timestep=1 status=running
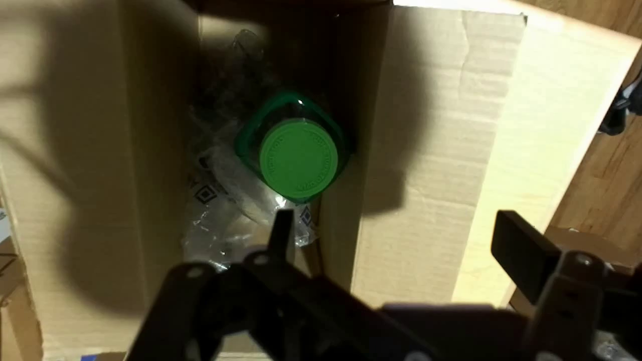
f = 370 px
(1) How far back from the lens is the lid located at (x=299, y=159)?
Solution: About 268 mm.
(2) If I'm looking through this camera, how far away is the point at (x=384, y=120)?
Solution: About 260 mm.
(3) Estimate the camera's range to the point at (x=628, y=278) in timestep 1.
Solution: About 113 mm.
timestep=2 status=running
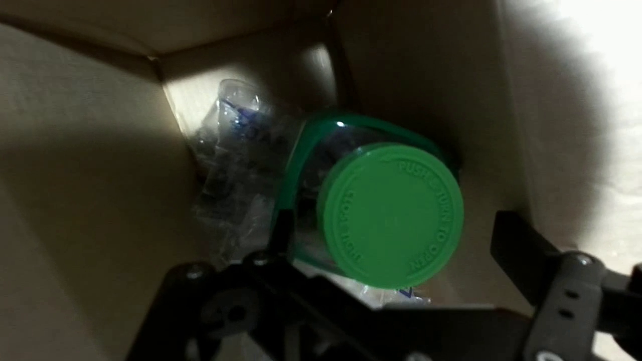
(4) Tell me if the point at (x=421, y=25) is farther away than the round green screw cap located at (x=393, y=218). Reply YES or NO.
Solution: YES.
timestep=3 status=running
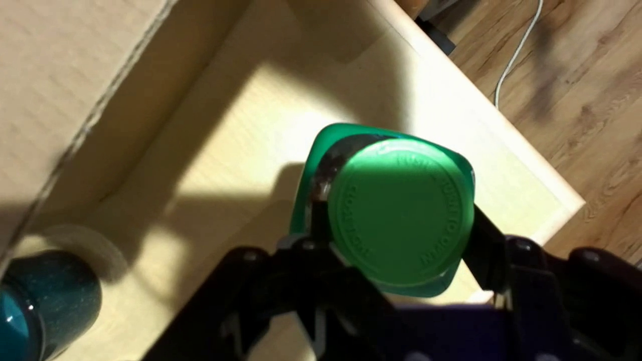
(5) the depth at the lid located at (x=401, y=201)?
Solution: About 138 mm.
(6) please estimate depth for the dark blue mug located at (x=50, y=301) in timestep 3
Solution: About 304 mm.
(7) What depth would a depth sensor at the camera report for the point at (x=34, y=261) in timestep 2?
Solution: About 140 mm.
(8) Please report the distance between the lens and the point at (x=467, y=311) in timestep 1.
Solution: About 95 mm.
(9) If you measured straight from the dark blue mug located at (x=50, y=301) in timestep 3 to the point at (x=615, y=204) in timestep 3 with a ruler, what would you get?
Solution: About 1456 mm.
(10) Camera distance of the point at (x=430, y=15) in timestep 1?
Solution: About 232 mm.
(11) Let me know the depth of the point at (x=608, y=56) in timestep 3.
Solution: About 1148 mm.
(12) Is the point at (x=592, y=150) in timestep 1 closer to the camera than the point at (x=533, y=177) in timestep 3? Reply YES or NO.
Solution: NO.
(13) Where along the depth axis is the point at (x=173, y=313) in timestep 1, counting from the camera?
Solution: About 91 mm.
